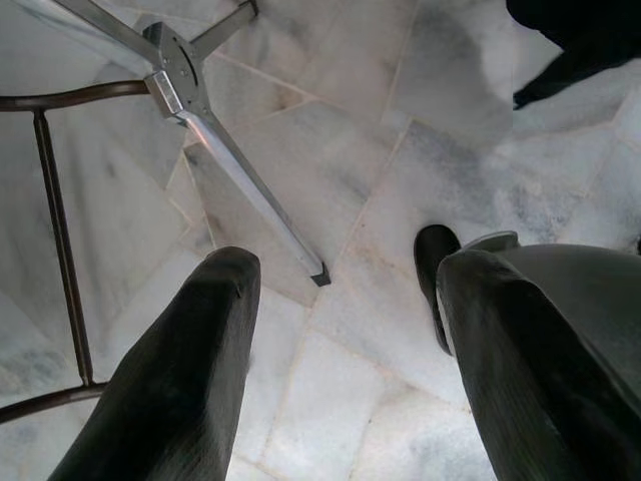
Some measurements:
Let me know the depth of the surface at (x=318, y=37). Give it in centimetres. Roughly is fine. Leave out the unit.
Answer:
61
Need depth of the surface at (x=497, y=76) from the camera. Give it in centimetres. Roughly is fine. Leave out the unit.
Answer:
57
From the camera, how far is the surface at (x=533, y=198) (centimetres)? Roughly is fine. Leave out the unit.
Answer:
58
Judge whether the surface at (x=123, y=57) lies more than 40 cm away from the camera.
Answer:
no
